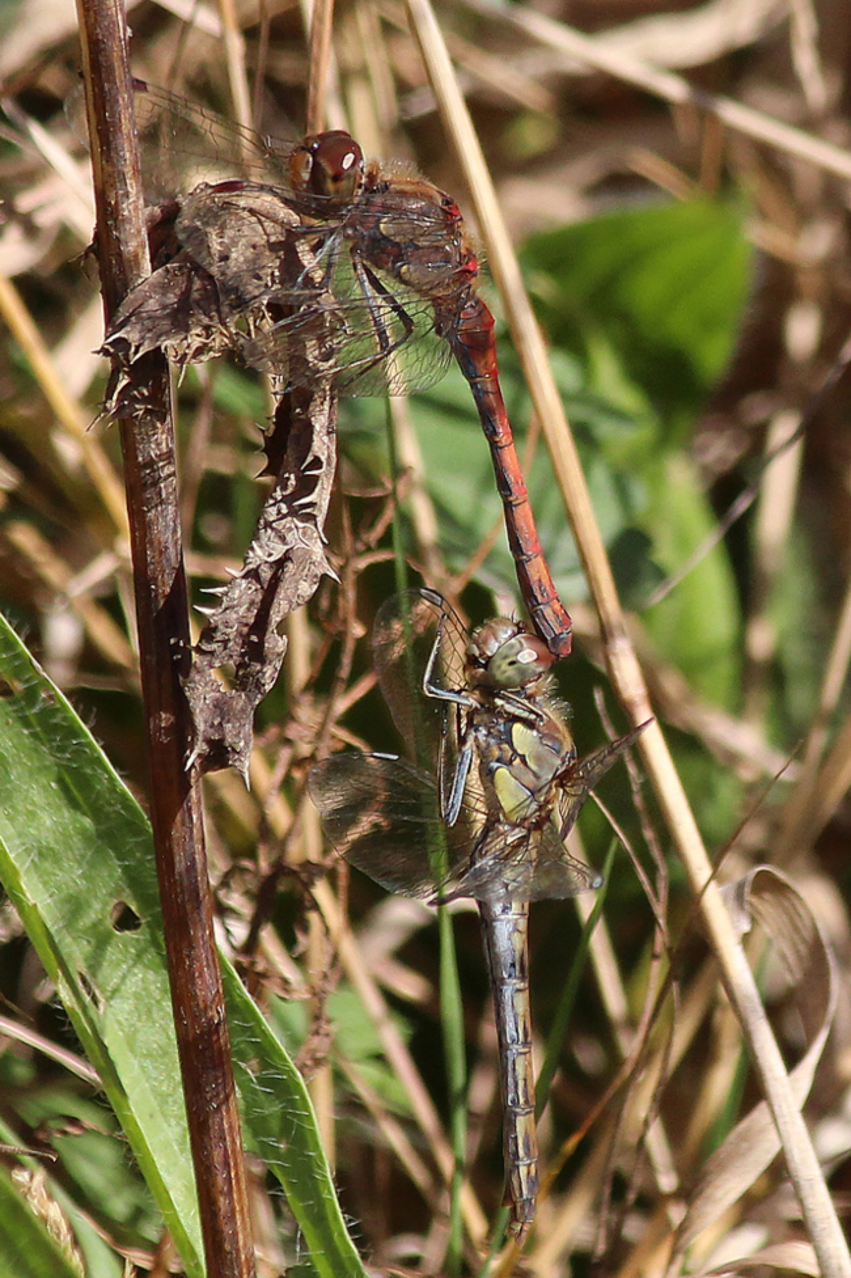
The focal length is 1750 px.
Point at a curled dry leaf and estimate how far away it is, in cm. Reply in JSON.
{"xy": [814, 1019], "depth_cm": 12.8}
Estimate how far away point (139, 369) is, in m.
0.094
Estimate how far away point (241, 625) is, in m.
0.094
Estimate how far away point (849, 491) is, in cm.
18.4
